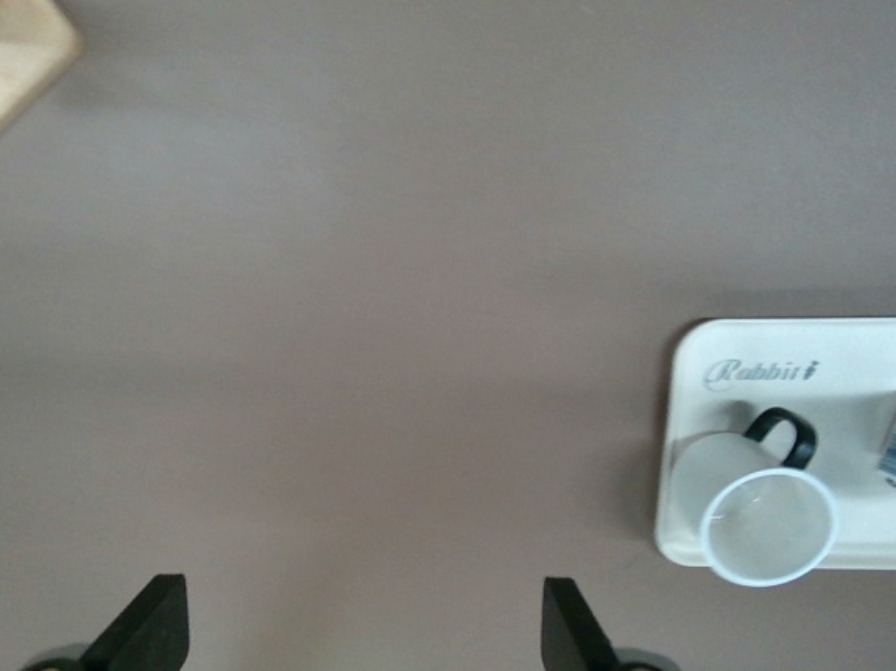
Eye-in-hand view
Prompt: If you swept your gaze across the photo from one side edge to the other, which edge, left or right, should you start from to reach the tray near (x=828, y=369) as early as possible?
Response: right

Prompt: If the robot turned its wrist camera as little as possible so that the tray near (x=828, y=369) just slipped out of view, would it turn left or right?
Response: left

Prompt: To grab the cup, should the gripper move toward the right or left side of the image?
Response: right

